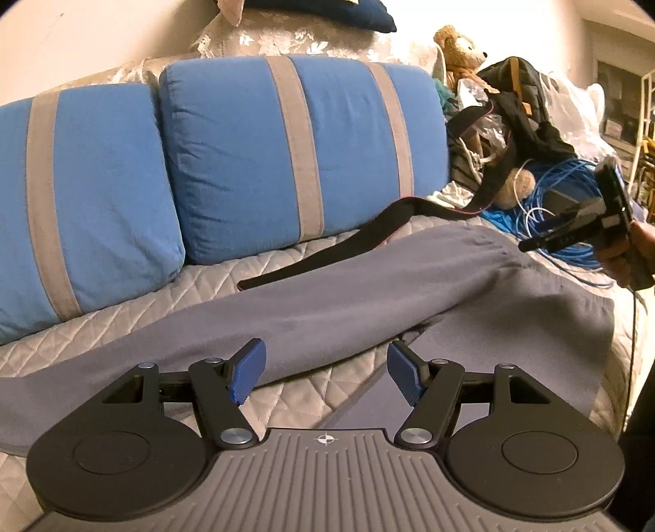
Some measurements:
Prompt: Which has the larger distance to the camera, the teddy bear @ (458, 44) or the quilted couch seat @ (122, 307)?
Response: teddy bear

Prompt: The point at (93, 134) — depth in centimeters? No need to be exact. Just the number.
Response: 28

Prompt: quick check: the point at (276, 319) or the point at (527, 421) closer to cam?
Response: point at (527, 421)

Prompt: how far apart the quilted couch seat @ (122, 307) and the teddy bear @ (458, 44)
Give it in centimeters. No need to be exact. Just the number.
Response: 116

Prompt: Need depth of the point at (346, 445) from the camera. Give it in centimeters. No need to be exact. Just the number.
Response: 6

